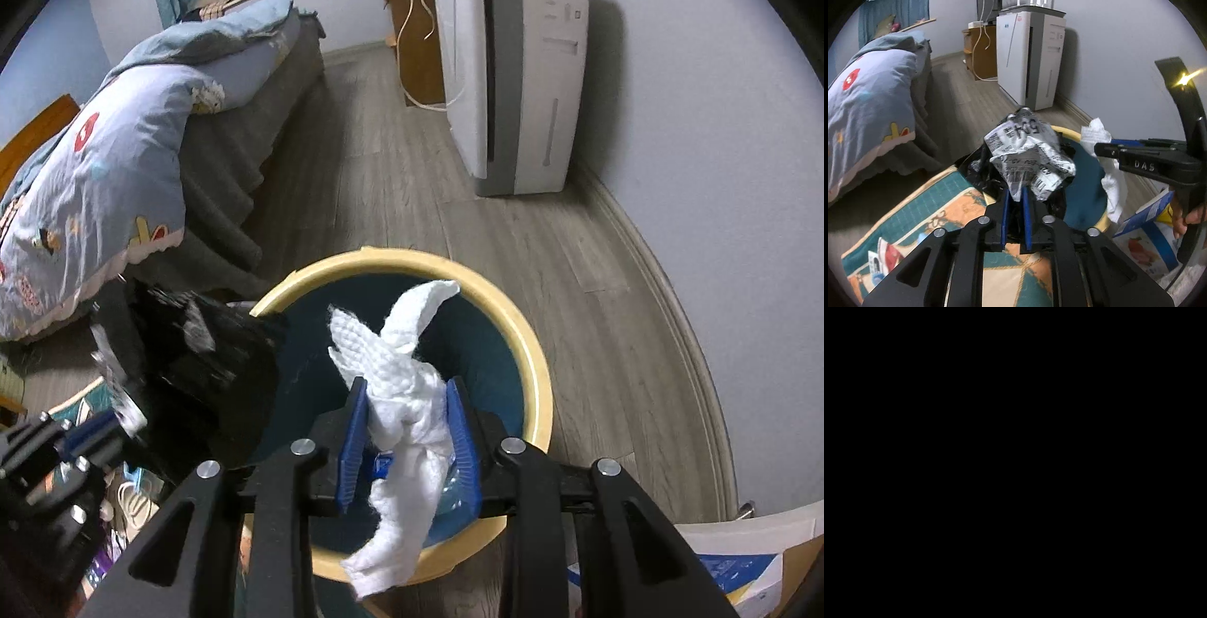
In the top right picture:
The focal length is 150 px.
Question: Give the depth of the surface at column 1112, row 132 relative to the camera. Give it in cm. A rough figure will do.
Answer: 59cm

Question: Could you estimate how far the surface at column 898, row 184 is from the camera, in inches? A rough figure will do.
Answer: 19in

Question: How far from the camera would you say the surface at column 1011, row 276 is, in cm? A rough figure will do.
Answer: 16cm

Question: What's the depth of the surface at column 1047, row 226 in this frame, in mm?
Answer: 70mm

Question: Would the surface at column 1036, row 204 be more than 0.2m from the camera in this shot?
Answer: no

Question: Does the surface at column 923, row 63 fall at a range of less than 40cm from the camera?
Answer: no

